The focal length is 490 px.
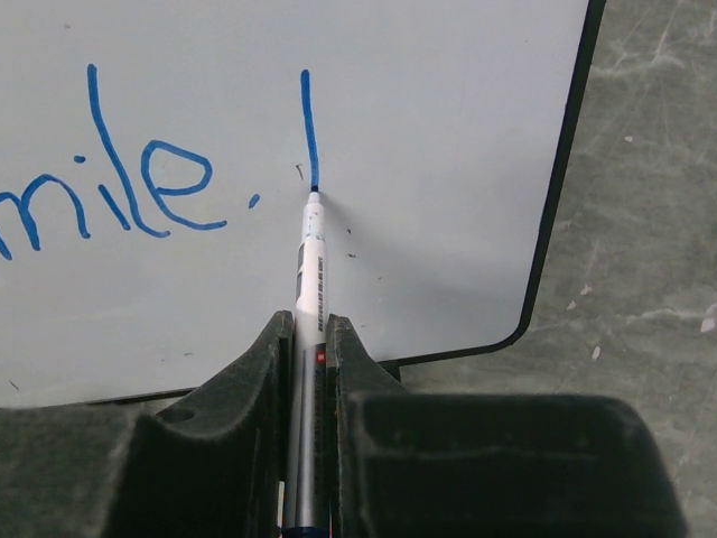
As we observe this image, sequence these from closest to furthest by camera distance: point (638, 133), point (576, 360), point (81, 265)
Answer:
point (81, 265) < point (576, 360) < point (638, 133)

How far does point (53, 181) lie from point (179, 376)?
0.126 m

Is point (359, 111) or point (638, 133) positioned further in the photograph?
point (638, 133)

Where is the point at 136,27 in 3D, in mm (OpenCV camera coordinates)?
(-71, -77, 150)

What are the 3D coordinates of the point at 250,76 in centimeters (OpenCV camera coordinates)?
(-3.7, -6.6, 16.5)

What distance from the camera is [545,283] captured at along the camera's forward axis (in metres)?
0.316

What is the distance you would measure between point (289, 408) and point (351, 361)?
2.3 centimetres

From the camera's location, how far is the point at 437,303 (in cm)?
25.3

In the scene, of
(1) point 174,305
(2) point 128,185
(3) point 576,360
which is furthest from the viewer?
(3) point 576,360

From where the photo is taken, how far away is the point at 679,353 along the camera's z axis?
309 mm

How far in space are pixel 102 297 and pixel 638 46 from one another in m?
0.399

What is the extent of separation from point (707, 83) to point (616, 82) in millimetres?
67

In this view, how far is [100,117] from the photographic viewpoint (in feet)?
0.545

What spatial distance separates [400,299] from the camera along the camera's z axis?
247 millimetres

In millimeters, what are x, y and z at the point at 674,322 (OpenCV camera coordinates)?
(199, 34, 314)

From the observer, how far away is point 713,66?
1.198 feet

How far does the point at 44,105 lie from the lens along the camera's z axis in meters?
0.160

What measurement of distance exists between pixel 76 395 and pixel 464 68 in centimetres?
25.5

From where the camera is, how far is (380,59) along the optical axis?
16.8cm

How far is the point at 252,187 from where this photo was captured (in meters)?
0.194

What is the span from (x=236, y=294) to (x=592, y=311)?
8.73 inches

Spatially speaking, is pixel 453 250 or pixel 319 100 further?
pixel 453 250

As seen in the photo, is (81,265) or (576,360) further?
(576,360)
